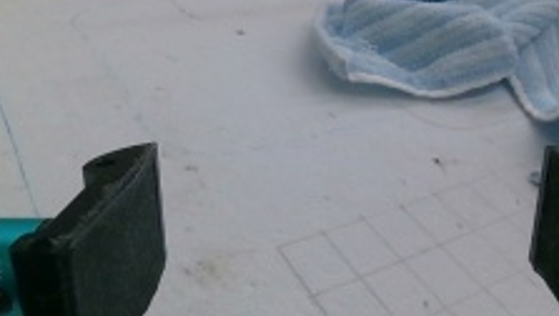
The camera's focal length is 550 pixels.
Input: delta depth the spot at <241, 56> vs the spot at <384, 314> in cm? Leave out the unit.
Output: 13.9
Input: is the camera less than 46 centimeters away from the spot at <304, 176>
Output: Yes.
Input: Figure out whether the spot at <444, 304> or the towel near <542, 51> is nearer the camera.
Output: spot at <444, 304>
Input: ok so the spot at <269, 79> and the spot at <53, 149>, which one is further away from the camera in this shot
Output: spot at <269, 79>
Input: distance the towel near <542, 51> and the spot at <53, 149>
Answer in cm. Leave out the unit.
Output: 28.3
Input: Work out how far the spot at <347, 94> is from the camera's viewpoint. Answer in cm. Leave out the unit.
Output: 29.8
